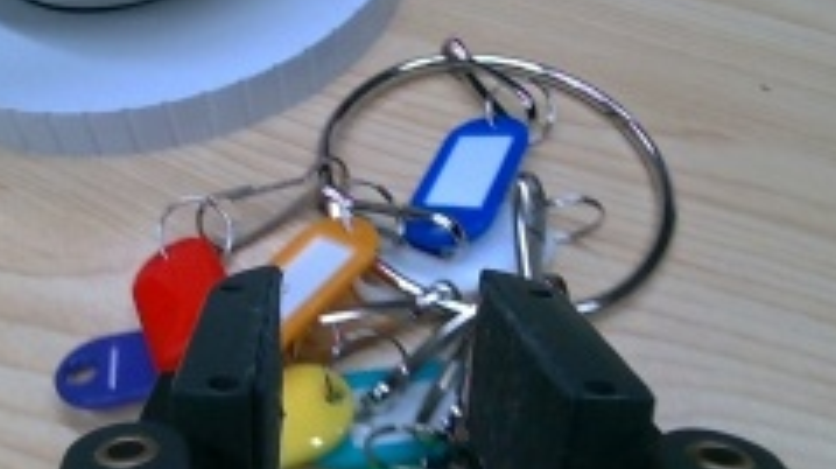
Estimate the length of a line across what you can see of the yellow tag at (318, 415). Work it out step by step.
Physical size ≈ 1.9 cm
Edges: (318, 365), (318, 456)
Apparent size = 456 − 365 = 91 px
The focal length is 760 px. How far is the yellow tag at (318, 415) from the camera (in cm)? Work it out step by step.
Distance from the camera = focal length × physical size ÷ apparent size = 760 × 1.9 ÷ 91 = 15.9 cm
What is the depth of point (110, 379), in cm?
15.8
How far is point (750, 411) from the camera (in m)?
0.154
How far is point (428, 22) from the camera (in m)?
0.223
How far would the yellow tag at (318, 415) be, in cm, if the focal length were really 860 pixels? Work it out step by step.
Distance from the camera = focal length × physical size ÷ apparent size = 860 × 1.9 ÷ 91 = 18.0 cm
